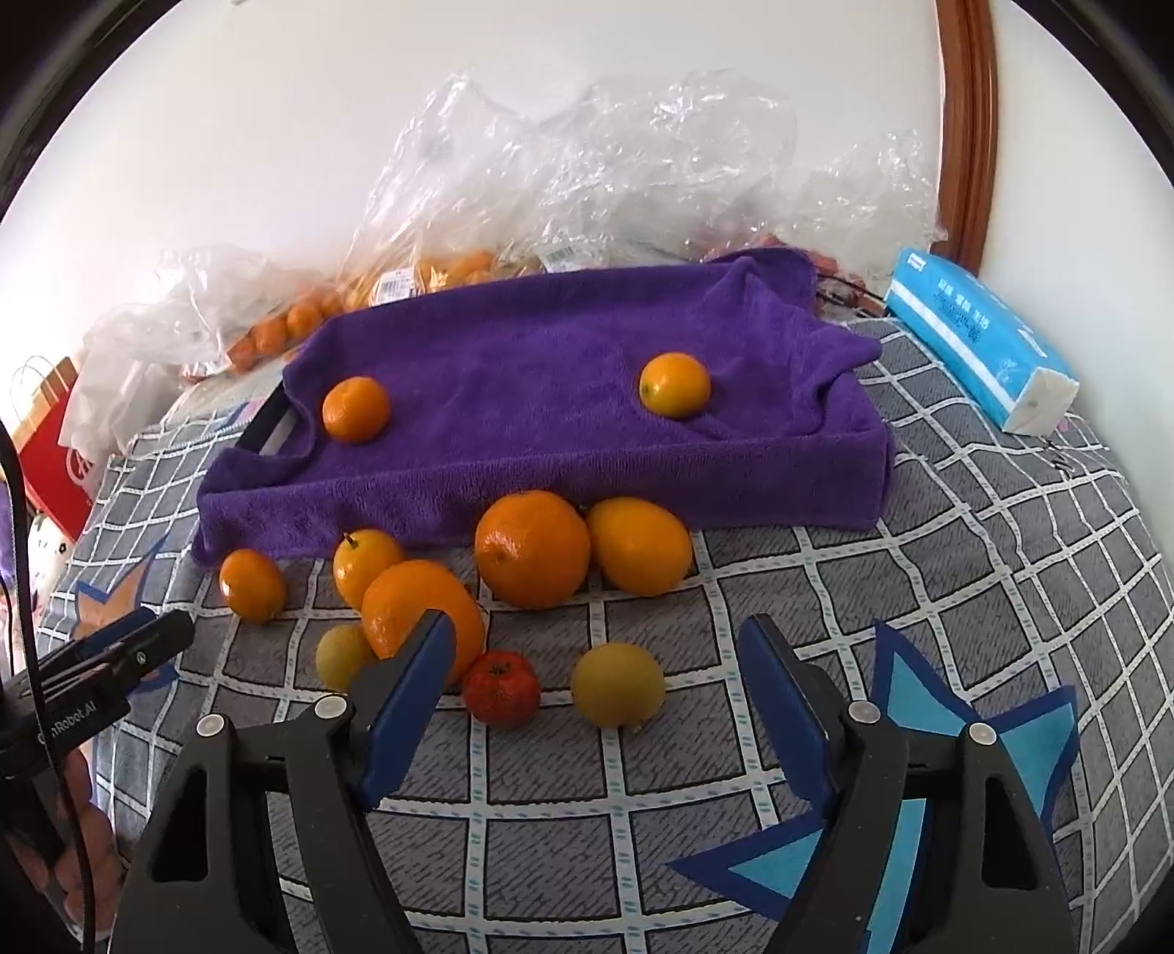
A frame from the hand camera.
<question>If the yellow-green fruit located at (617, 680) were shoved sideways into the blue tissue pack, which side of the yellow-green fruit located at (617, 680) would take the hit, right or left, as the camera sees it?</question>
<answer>right</answer>
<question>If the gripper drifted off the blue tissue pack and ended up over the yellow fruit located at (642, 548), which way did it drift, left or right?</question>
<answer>left</answer>
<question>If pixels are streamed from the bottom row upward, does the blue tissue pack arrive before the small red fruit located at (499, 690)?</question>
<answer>no</answer>
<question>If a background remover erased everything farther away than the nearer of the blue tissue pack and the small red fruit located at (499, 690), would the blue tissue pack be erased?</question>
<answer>yes</answer>
